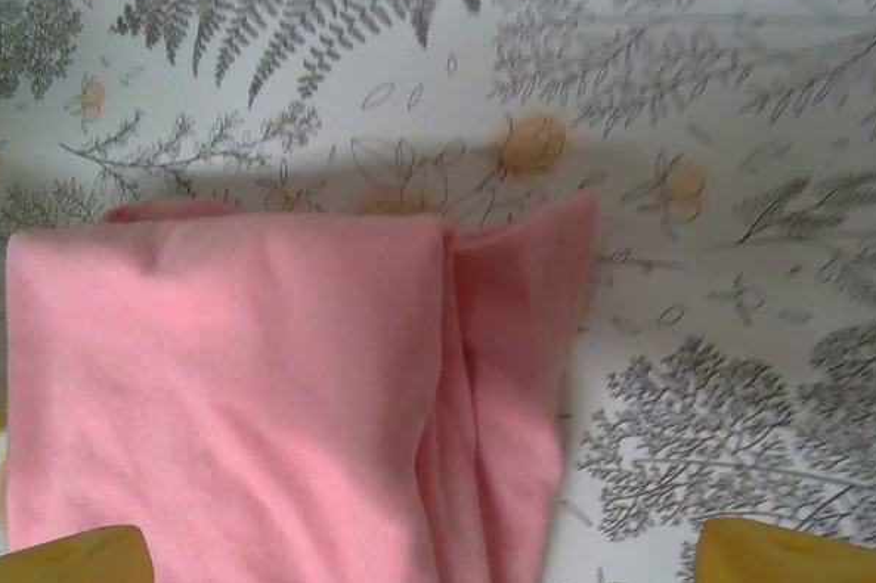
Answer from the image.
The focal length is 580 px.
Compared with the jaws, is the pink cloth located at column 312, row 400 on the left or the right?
Left.
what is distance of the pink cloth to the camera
13.7 centimeters.
